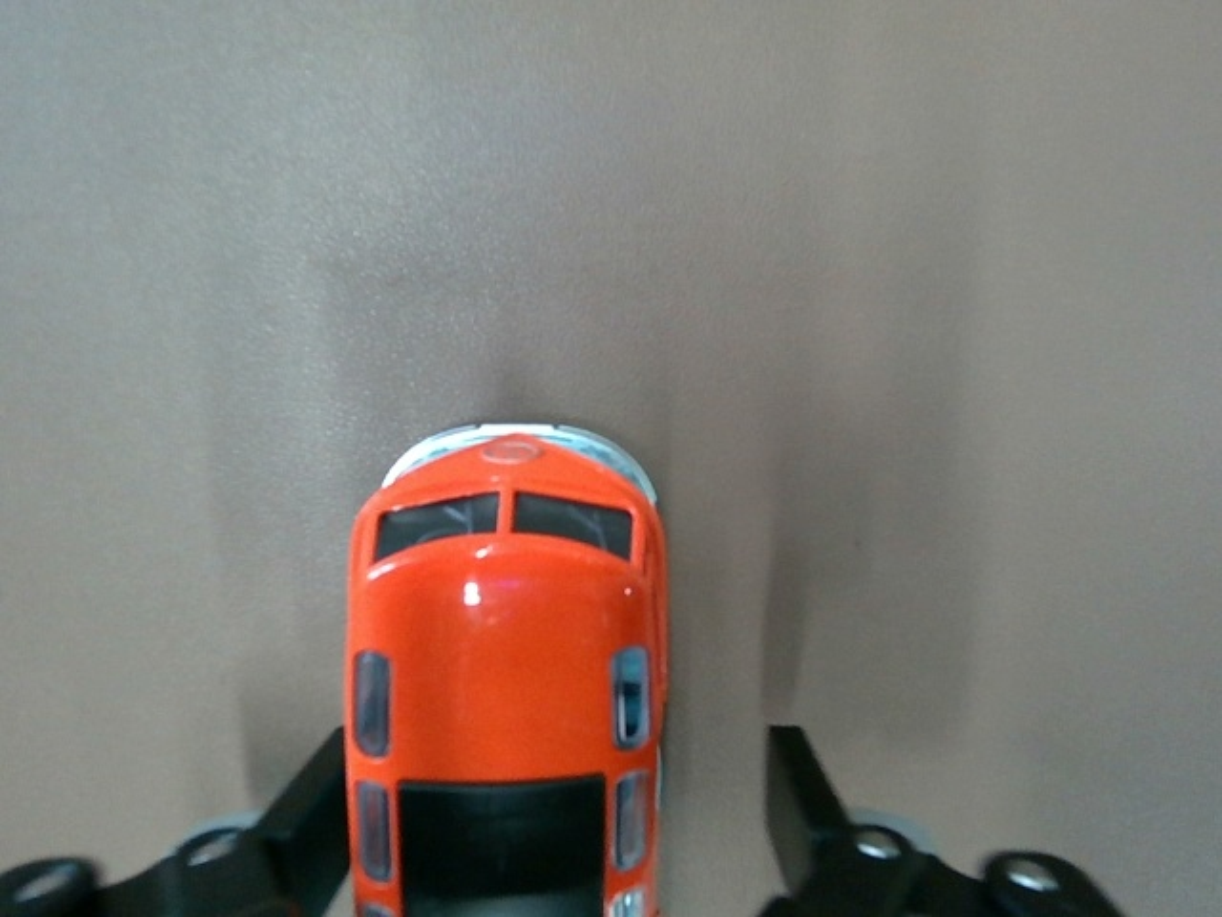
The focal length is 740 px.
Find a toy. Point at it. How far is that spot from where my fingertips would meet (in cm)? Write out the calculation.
Where the fingertips would meet: pixel (570, 746), depth ≈ 16.4 cm
Toy: pixel (506, 677), depth ≈ 10.0 cm
Forward = object depth - fingertip depth = 10.0 - 16.4 = -6.4 cm
Right of the fingertips ≈ -0.5 cm
Down from the fingertips ≈ -3.4 cm
Distance = √(forward² + right² + down²) = √((-6.4)² + (-0.5)² + (-3.4)²) = 7.3 cm
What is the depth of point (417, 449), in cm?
14.1
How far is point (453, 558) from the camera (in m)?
0.10
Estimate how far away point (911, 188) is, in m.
0.14
